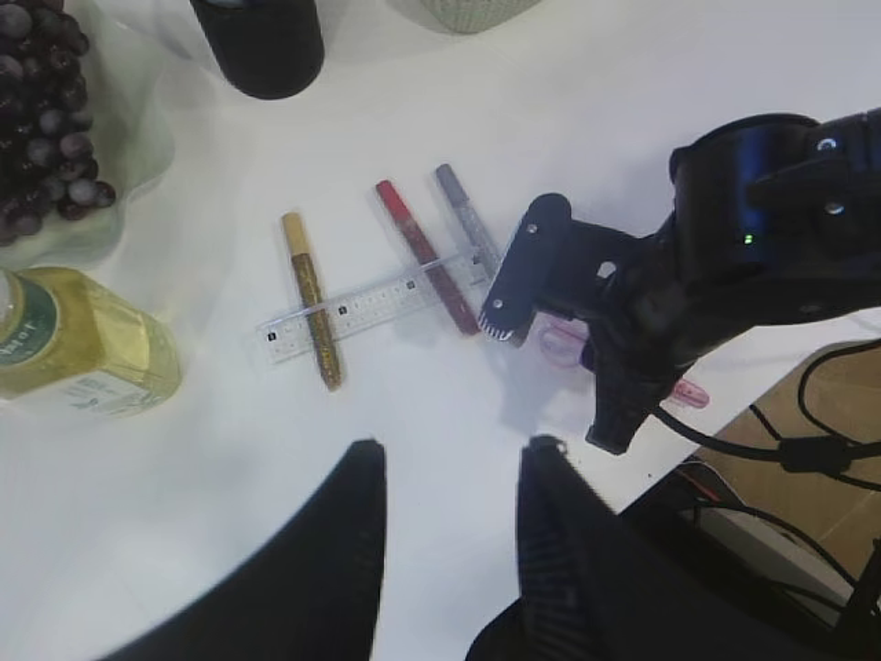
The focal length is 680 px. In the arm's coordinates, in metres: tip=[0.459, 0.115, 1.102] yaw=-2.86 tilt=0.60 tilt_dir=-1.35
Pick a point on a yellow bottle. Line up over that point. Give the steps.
Yellow bottle: at (84, 358)
Where the gripper would land: (423, 469)
Offset right in the image ~ -0.167 m
Offset up in the image ~ 0.052 m
Image right, in the arm's axes = (cos(yaw), sin(yaw)) = (cos(-2.86), sin(-2.86)) = (-0.961, -0.278)
Image up, in the arm's axes = (-sin(yaw), cos(yaw)) = (0.278, -0.961)
Move = offset right * image right + offset up * image up = -0.167 * (-0.961, -0.278) + 0.052 * (0.278, -0.961) = (0.175, -0.004) m
Target = tip + move = (0.459, 0.115) + (0.175, -0.004) = (0.634, 0.111) m
Length of the move = sqrt(0.175**2 + (-0.004)**2) = 0.175 m
Lined up before the move (within 0.02 m)? 0.175 >= 0.02, so no
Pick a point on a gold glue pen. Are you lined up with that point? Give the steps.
Gold glue pen: at (313, 299)
Where the gripper would land: (423, 469)
Offset right in the image ~ -0.078 m
Offset up in the image ~ 0.114 m
Image right, in the arm's axes = (cos(yaw), sin(yaw)) = (cos(-2.86), sin(-2.86)) = (-0.961, -0.278)
Image up, in the arm's axes = (-sin(yaw), cos(yaw)) = (0.278, -0.961)
Move = offset right * image right + offset up * image up = -0.078 * (-0.961, -0.278) + 0.114 * (0.278, -0.961) = (0.107, -0.088) m
Target = tip + move = (0.459, 0.115) + (0.107, -0.088) = (0.566, 0.027) m
Length of the move = sqrt(0.107**2 + (-0.088)**2) = 0.139 m
Lined up (within 0.02 m)? 0.139 >= 0.02, so no
